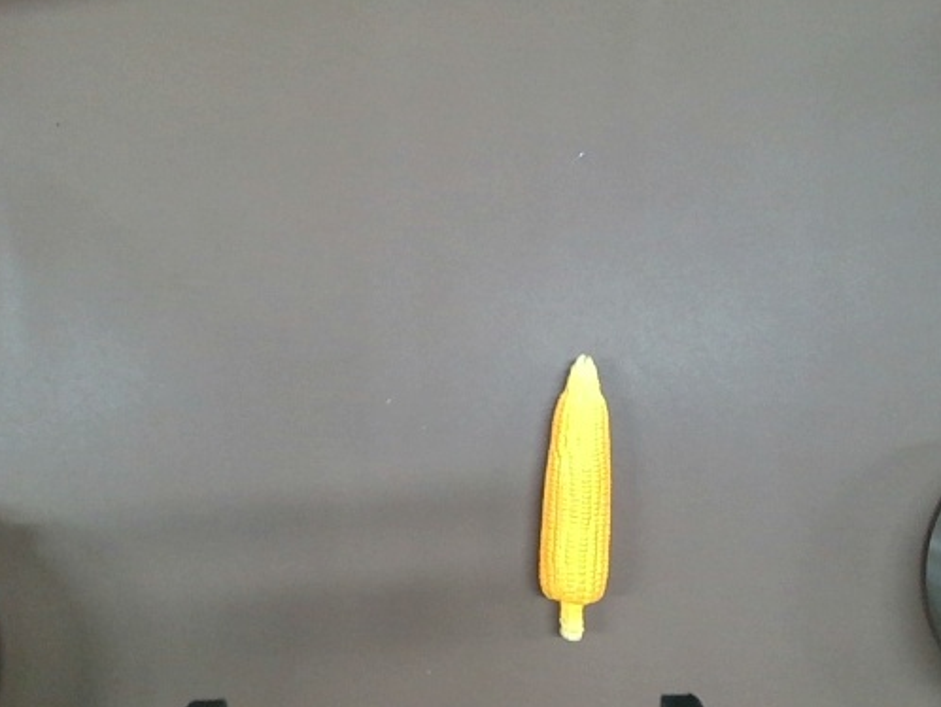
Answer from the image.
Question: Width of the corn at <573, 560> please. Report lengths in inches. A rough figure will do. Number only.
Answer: 2

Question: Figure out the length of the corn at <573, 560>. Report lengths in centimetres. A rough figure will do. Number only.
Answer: 21

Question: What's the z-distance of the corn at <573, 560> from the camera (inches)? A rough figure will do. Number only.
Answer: 21

